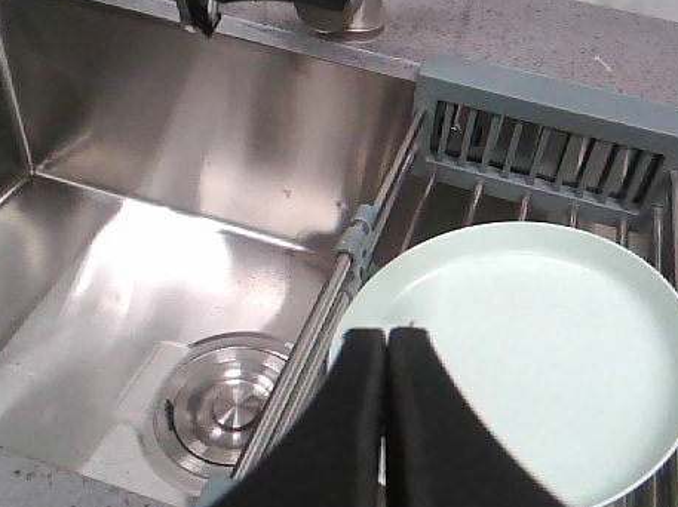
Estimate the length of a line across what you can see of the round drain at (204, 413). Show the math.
Actual size ≈ 11.2 cm
Edges: (179, 466), (243, 333)
Size in pixels = √((243 − 179)² + (466 − 333)²) = 148 px
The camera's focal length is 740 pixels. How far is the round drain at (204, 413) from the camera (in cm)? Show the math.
Depth = focal length × actual size / size in pixels = 740 × 11.2 / 148 = 56.0 cm
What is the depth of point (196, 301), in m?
0.605
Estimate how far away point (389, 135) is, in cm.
55.7
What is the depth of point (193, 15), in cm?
41.2
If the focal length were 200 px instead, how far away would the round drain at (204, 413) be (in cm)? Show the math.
Depth = focal length × actual size / size in pixels = 200 × 11.2 / 148 = 15.1 cm
